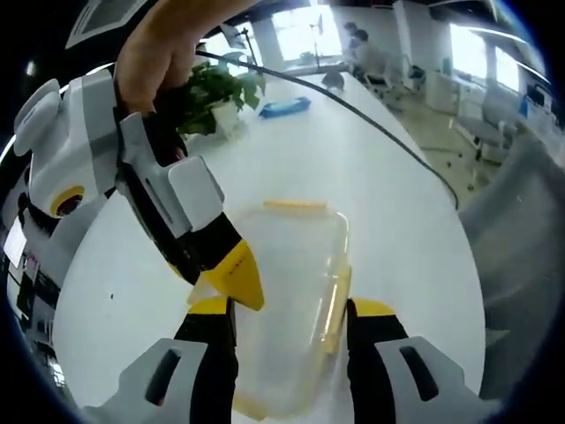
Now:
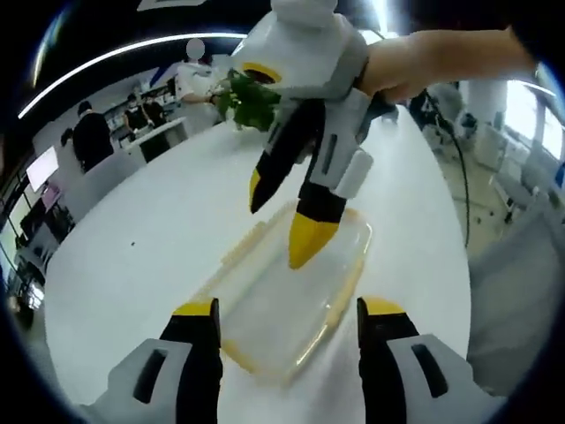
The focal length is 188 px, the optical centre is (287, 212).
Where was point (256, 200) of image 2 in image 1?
moved
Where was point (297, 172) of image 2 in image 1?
[249, 169]
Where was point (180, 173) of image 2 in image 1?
hidden
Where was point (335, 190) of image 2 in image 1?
moved
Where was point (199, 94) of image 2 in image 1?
hidden
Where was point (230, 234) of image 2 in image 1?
hidden
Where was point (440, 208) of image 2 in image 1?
[414, 167]
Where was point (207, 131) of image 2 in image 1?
hidden
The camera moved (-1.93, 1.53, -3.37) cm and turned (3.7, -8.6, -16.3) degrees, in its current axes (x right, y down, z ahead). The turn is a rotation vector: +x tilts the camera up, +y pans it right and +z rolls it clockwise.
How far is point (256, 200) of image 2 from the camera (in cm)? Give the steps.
In image 1: it moved, so can't triangulate
Depth ≈ 19.2 cm
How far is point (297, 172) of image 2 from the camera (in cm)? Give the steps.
In image 1: (249, 169)
Lens distortion: small
Corrected for the turn = (249, 169) rotated by (-3.7, 8.6, 16.3) degrees = (289, 177)
Disparity in x = 289 - 297 = -8 px, too small to triangulate
Depth ≈ 41.8 cm
